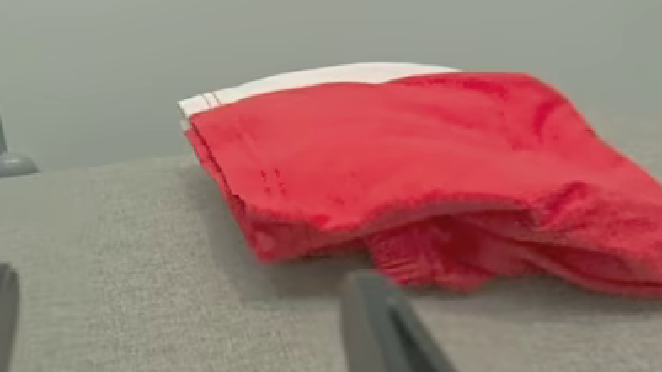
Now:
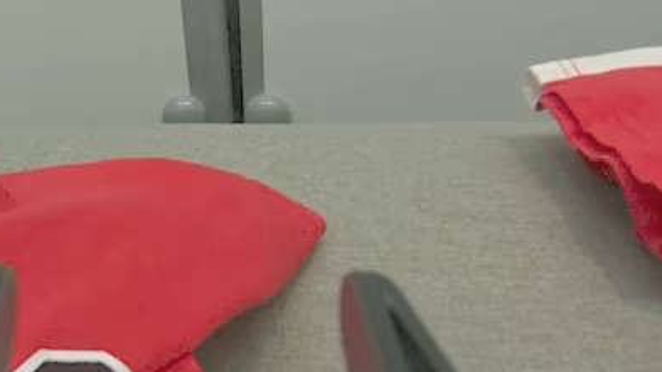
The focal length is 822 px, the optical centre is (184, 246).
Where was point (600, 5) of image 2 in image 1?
[300, 37]
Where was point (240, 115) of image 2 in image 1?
out of view
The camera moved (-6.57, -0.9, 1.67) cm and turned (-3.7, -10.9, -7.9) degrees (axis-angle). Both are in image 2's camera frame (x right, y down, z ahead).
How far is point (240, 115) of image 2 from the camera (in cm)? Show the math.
In image 1: out of view, so can't triangulate
Depth ≈ 69.9 cm
